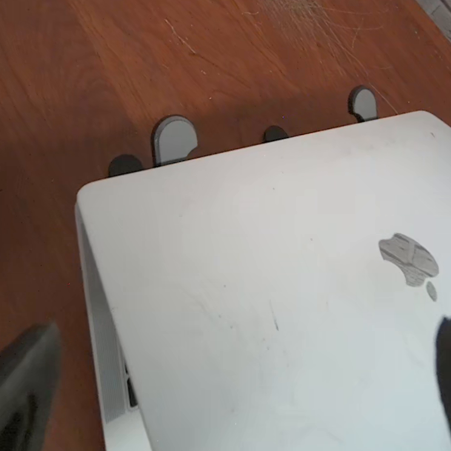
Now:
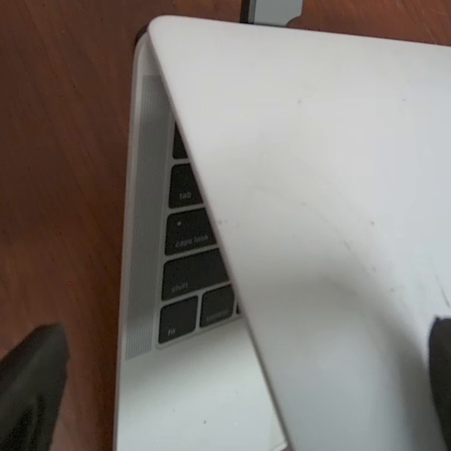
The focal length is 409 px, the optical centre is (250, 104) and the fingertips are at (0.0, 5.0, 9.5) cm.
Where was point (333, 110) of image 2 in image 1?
[208, 219]
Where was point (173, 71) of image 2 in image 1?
[91, 227]
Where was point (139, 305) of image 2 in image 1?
[111, 380]
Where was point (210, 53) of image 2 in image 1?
[119, 204]
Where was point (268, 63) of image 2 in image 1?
[162, 197]
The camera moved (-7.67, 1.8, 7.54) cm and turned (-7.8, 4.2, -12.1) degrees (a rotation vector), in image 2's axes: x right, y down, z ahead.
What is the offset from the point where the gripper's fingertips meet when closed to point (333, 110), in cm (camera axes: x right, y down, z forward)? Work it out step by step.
Match in image 1: (208, 219)
Lens distortion: small
With the camera's turn undone = (208, 219) rotated by (7.8, -4.2, 12.1) degrees = (162, 148)
Shift in x = 162 - 333 = -171 px
Pixels from centre = 162 - 250 = -88 px
Depth = (focal length * move right - pixels from centre * move ahead) / shift = (409 * (-7.67) - (-88) * 7.54) / (-171) = (-3137.03 - (-663.52)) / (-171) = -2473.51 / (-171) = 14.5 cm
Right of the camera = (x - centre x) * depth / focal length = (333 - 250) * 14.5 / 409 = 2.9 cm
Down from the camera = (y - centre y) * depth / focal length = (110 - 104) * 14.5 / 409 = 0.2 cm
Offset = (right, down, depth) - fingertips = (2.9, 0.2, 14.5) - (0.0, 5.0, 9.5) = (2.9, -4.8, 5.0) cm
Between the fingers? no
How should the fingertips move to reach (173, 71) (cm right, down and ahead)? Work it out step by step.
Match in image 1: (91, 227)
Lens distortion: small
With the camera's turn undone = (91, 227) rotated by (7.8, -4.2, 12.1) degrees = (43, 133)
Shift in x = 43 - 173 = -130 px
Pixels from centre = 43 - 250 = -207 px
Depth = (focal length * move right - pixels from centre * move ahead) / shift = (409 * (-7.67) - (-207) * 7.54) / (-130) = (-3137.03 - (-1560.78)) / (-130) = -1576.25 / (-130) = 12.1 cm
Right of the camera = (x - centre x) * depth / focal length = (173 - 250) * 12.1 / 409 = -2.3 cm
Down from the camera = (y - centre y) * depth / focal length = (71 - 104) * 12.1 / 409 = -1.0 cm
Offset = (right, down, depth) - fingertips = (-2.3, -1.0, 12.1) - (0.0, 5.0, 9.5) = (-2.3, -6.0, 2.6) cm
Between the fingers? no
